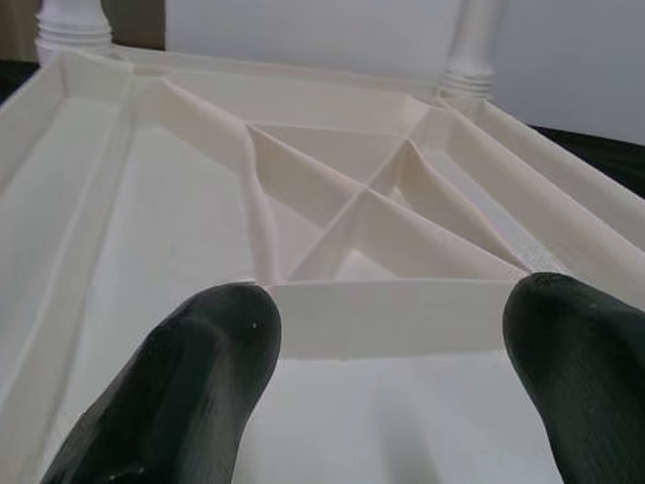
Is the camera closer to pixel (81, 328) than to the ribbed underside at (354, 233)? Yes.
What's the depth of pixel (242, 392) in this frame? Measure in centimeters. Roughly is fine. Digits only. 9
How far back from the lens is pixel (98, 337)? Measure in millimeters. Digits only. 158
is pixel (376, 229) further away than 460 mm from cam No.
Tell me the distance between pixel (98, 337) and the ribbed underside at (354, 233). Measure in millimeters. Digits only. 118
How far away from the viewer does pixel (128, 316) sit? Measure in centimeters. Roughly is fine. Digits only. 17
